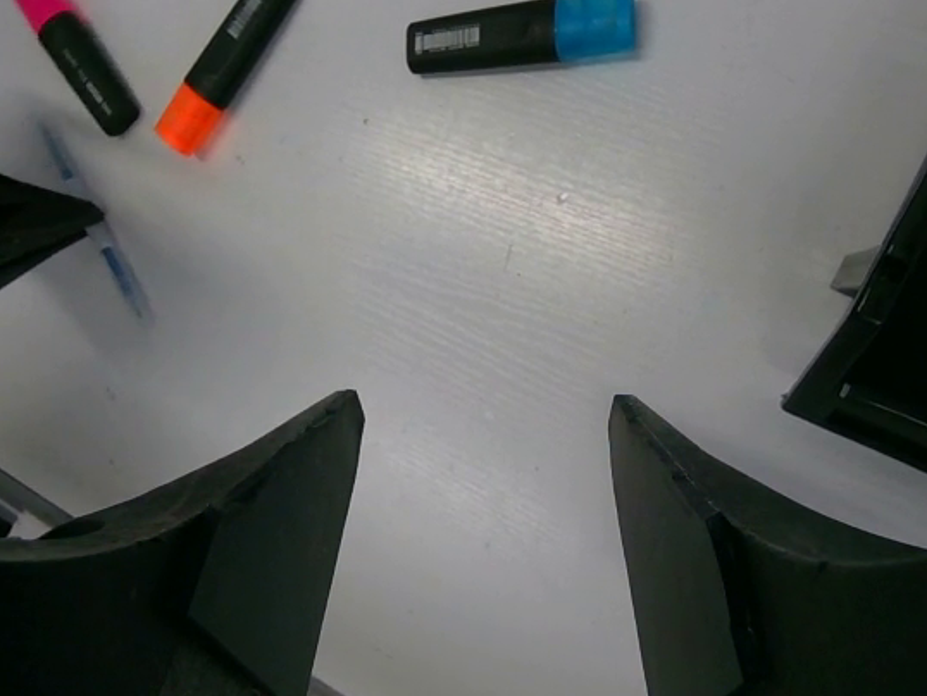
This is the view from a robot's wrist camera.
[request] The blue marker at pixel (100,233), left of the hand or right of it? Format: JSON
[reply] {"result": "left"}
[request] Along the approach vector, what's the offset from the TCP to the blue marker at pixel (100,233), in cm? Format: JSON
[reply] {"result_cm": 20.9}
